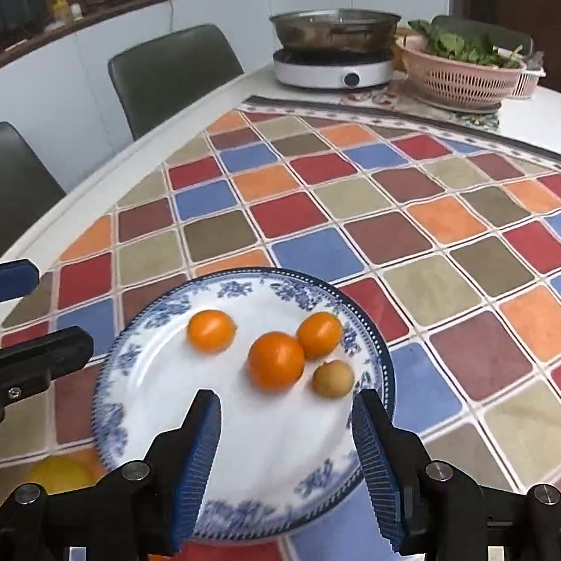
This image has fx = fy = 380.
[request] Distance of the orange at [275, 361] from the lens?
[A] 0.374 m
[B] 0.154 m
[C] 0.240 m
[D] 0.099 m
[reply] C
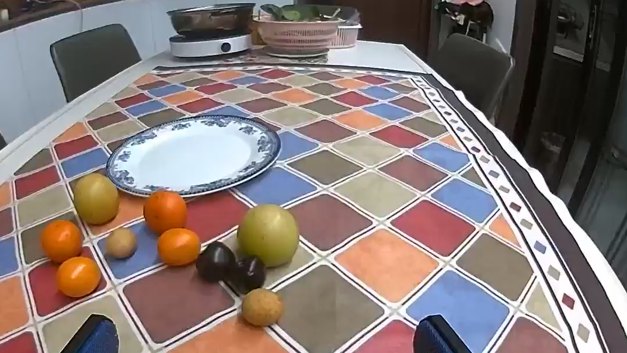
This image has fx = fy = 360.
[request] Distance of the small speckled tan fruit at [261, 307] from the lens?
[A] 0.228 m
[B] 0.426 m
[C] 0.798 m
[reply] A
